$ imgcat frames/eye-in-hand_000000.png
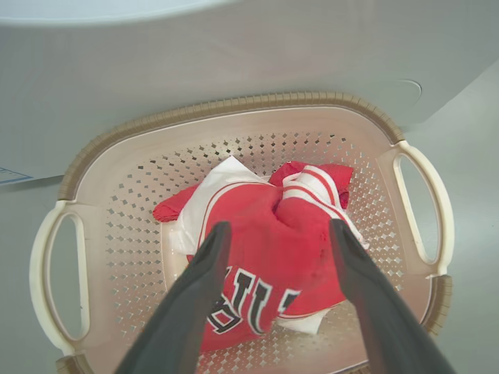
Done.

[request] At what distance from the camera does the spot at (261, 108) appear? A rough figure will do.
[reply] approx. 0.21 m
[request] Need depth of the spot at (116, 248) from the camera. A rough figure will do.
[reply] approx. 0.24 m
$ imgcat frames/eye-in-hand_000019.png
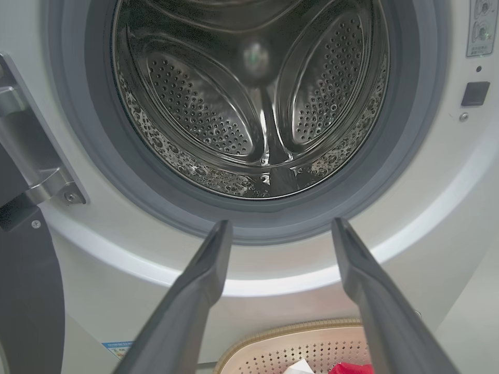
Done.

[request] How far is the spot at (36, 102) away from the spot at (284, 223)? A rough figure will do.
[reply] approx. 0.25 m
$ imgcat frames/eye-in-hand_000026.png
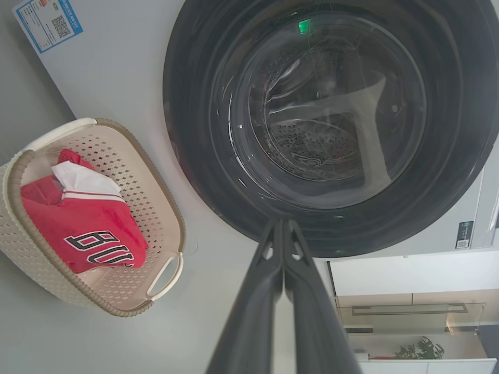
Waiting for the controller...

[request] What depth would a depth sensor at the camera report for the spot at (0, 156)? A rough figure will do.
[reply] approx. 0.38 m
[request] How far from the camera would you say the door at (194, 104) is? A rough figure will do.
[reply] approx. 0.37 m
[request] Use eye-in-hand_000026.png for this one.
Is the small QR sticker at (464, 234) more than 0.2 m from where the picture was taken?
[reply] yes
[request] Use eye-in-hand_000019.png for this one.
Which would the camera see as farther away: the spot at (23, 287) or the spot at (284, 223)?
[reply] the spot at (284, 223)
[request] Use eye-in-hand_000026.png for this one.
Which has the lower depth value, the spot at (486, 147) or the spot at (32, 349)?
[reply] the spot at (486, 147)
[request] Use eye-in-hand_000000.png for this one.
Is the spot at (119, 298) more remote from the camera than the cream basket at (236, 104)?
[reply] yes
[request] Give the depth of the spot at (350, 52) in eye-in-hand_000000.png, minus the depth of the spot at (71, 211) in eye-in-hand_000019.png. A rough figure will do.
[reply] -0.10 m
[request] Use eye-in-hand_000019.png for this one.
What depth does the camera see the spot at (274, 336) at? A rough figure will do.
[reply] approx. 0.36 m
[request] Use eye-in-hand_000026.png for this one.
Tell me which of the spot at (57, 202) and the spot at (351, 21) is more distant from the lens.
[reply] the spot at (57, 202)
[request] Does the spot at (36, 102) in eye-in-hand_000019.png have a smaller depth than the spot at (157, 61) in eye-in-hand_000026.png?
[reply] yes
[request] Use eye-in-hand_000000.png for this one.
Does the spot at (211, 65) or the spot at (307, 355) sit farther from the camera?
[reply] the spot at (307, 355)
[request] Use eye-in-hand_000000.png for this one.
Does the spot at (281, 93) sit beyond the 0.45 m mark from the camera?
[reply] no
